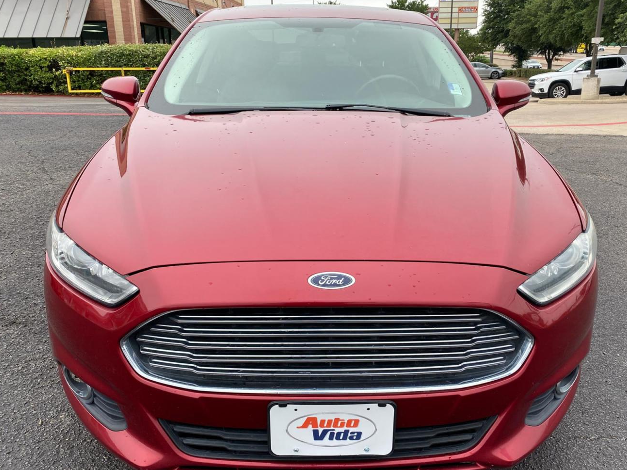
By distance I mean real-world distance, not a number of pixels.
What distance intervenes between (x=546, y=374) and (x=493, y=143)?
98cm

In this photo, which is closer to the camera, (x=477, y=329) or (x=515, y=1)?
(x=477, y=329)

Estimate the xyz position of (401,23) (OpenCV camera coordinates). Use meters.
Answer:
(0.48, -1.16, 3.22)

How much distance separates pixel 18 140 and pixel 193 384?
7.19 metres

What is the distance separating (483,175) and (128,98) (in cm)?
185

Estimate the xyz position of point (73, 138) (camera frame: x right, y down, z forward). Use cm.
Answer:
(-318, -128, 791)

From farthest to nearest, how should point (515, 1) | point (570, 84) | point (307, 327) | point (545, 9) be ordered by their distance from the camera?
point (515, 1)
point (545, 9)
point (570, 84)
point (307, 327)

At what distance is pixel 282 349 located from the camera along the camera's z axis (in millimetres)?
1459

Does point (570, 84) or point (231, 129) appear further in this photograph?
point (570, 84)

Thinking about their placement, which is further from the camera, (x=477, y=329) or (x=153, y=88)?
(x=153, y=88)

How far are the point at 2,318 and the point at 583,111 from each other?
13.9 metres

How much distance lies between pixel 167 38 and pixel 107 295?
100 feet

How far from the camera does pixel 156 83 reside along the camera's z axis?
2.78m

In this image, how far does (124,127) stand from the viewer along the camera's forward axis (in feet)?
8.34

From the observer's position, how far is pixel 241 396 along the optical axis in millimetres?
1447

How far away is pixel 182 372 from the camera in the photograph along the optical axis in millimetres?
1480

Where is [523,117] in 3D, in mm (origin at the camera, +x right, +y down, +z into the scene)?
(4529, -2514, 12496)

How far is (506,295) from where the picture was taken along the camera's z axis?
1.48 metres

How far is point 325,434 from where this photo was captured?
1.48 m

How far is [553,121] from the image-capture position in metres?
11.5

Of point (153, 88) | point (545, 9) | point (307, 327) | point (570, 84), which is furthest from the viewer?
point (545, 9)

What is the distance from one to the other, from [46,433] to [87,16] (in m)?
24.6

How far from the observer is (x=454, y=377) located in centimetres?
148
